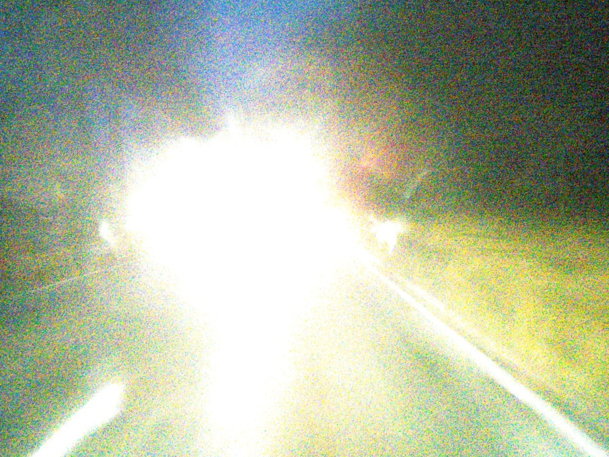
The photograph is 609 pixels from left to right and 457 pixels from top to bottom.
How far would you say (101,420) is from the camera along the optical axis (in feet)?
20.3

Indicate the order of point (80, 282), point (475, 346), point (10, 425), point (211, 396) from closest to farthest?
point (10, 425) < point (211, 396) < point (475, 346) < point (80, 282)

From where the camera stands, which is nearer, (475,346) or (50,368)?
(50,368)

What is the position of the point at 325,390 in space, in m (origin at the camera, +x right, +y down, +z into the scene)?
(0.19, 1.35, 7.06)

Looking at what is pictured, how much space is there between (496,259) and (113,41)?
67.6 ft

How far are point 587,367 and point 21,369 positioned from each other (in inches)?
206

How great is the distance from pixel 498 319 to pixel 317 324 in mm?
2556

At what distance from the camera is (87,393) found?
266 inches

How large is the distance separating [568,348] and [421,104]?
113 feet

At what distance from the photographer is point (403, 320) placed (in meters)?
11.4

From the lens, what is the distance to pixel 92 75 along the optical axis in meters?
37.3

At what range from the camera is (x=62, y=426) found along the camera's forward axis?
19.5ft

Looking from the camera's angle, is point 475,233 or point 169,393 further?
point 475,233

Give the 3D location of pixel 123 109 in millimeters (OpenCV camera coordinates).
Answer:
(-10615, -6662, 47413)

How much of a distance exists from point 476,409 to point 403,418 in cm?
65

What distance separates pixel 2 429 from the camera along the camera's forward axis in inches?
228

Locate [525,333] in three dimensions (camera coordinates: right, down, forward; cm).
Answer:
(245, 111, 893)

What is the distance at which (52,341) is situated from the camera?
946 centimetres

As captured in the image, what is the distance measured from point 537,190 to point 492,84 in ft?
18.1

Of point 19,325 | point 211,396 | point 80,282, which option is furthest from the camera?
point 80,282

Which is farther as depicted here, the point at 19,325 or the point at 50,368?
the point at 19,325

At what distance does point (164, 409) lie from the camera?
6435 millimetres

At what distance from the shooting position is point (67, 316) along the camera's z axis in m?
11.7
